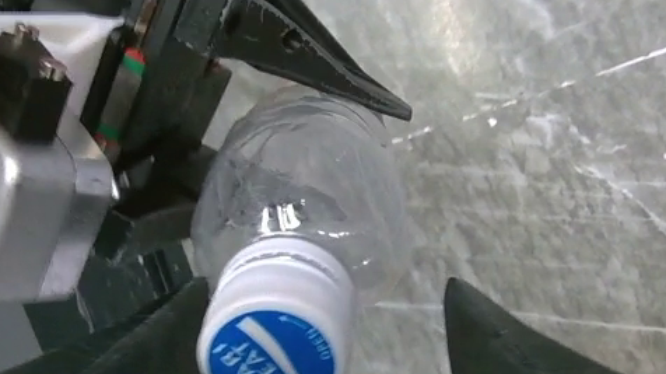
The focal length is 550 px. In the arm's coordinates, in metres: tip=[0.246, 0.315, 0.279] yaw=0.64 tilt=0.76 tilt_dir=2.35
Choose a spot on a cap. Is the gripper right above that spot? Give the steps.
Cap: pixel (277, 328)
Where the gripper would land: (326, 291)
Offset right in the picture ≈ -0.001 m
Offset up in the picture ≈ 0.005 m, after correcting for the viewing angle (in raw pixels, the point is below the landing spot)
Picture right, in the arm's axes = (cos(yaw), sin(yaw)) = (cos(0.64), sin(0.64)) = (0.802, 0.597)
Picture up, in the arm's axes = (-sin(yaw), cos(yaw)) = (-0.597, 0.802)
Move = offset right × picture right + offset up × picture up = -0.001 × (0.802, 0.597) + 0.005 × (-0.597, 0.802) = (-0.004, 0.003) m
Goal = tip + move = (0.246, 0.315) + (-0.004, 0.003) = (0.242, 0.318) m
Length of the move = √((-0.004)² + 0.003²) = 0.005 m
Lined up (within 0.02 m)? 0.005 < 0.02, so yes
